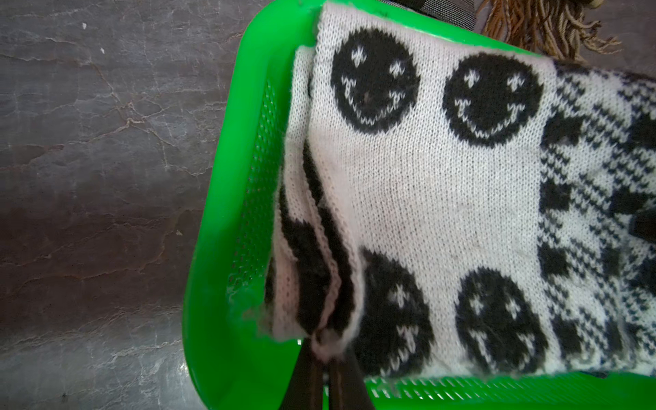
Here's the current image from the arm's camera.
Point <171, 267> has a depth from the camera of 0.202 m.
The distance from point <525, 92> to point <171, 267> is 0.311 m.
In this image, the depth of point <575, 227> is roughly 0.165 m.
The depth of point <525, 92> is 0.166 m.
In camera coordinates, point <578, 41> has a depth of 0.355 m.
